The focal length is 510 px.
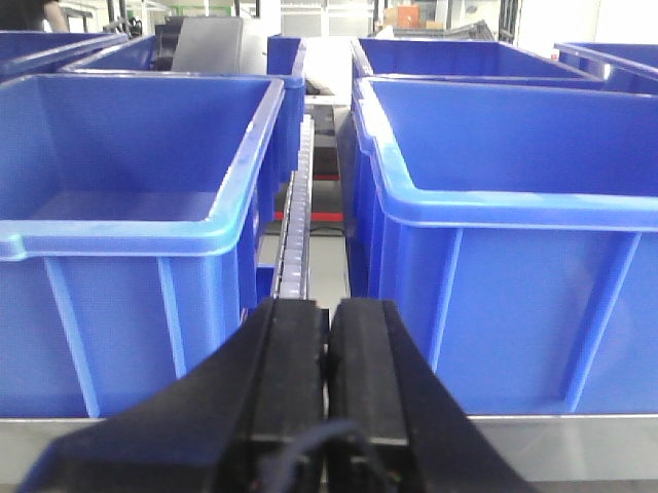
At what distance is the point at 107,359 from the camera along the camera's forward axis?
33.4 cm

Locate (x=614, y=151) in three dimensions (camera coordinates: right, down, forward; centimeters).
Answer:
(36.4, -8.9, 62.8)

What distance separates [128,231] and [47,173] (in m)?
0.480

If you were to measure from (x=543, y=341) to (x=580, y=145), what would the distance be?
0.381 m

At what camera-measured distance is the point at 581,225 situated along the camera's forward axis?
28.6 cm

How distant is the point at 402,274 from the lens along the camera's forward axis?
31.7 cm

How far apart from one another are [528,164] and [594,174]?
0.080 metres

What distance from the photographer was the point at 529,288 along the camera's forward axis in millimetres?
320

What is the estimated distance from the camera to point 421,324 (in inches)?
13.15

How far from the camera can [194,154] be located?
706 mm

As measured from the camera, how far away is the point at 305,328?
10.2cm

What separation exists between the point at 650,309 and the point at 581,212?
10.2 centimetres

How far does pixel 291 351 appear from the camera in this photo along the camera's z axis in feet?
0.309

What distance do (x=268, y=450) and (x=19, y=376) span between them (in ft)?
1.108

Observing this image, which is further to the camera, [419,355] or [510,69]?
[510,69]

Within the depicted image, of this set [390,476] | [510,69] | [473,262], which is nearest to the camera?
[390,476]

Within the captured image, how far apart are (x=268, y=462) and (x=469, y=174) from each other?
62.8cm

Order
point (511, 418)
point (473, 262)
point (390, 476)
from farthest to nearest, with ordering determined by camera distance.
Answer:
point (511, 418)
point (473, 262)
point (390, 476)

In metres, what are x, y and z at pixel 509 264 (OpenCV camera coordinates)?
(0.116, 0.024, 0.309)

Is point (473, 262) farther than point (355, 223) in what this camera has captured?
No

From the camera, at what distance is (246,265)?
415 millimetres

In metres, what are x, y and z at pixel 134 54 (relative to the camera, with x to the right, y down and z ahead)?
(-0.320, -0.297, 0.896)

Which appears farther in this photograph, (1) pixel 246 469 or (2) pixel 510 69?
(2) pixel 510 69
